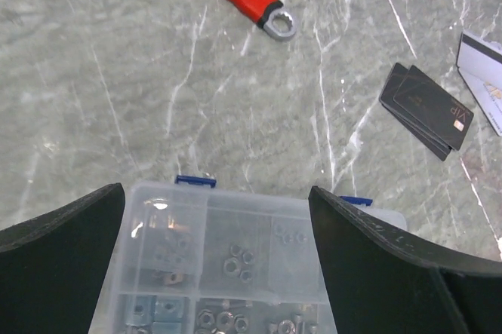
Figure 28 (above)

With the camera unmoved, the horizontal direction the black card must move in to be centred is left.
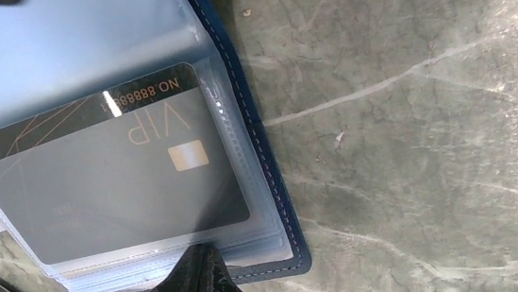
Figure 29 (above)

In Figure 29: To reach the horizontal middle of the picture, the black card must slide right.
